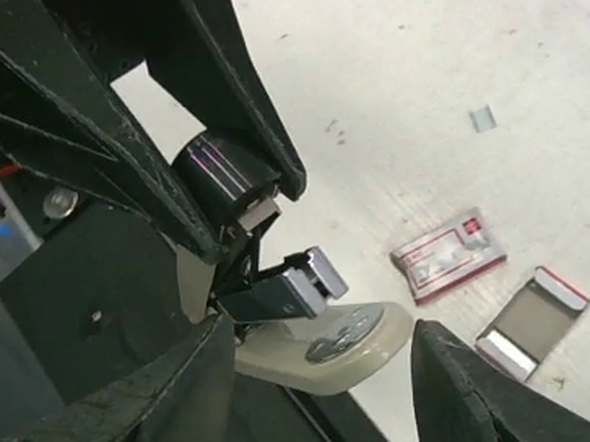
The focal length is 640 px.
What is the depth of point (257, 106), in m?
0.184
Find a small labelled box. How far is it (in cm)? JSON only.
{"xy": [543, 311], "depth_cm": 40.9}
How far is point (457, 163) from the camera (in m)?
0.458
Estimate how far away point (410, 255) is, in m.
0.435
